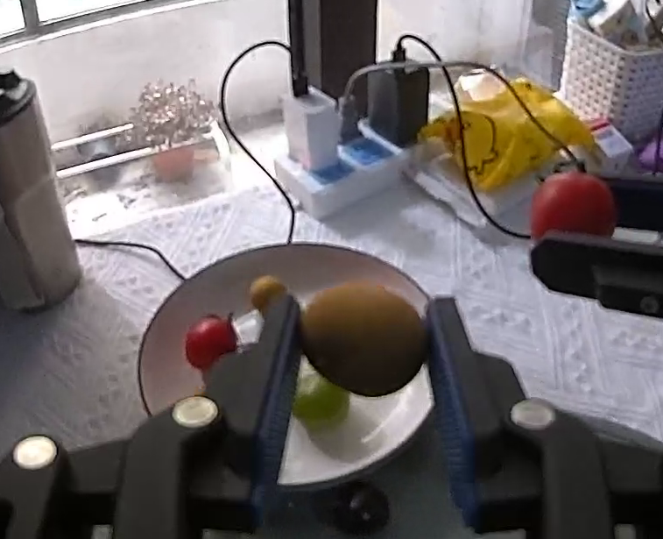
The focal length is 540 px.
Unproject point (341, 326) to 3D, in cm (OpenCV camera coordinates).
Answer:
(0.2, 1.2, 11.2)

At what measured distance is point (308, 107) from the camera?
40.2cm

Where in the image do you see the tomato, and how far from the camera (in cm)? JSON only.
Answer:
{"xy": [574, 206], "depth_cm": 14.1}

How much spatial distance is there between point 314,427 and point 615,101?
0.388 metres

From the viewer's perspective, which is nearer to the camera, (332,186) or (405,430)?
(405,430)

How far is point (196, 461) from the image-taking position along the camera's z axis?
78 millimetres

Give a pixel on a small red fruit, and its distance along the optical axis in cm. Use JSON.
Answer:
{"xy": [208, 339], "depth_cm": 30.6}

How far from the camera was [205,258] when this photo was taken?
40.3cm

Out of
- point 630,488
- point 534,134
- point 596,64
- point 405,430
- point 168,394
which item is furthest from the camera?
point 596,64

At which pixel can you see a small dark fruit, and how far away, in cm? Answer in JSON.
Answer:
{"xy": [361, 508], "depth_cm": 23.9}

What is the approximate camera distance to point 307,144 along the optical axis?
1.374 ft

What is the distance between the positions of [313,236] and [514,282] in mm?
157

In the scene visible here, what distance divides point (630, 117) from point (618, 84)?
1.55 inches

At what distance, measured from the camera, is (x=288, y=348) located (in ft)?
0.345

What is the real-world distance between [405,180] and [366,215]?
0.189ft

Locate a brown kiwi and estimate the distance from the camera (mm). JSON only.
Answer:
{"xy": [363, 337], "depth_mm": 112}

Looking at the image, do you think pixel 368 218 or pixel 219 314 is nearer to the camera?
pixel 219 314

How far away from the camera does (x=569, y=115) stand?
1.368 ft

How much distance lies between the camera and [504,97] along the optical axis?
44.6cm

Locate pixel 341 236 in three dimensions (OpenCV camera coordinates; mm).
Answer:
(7, -26, 417)

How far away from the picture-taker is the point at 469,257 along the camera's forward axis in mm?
393
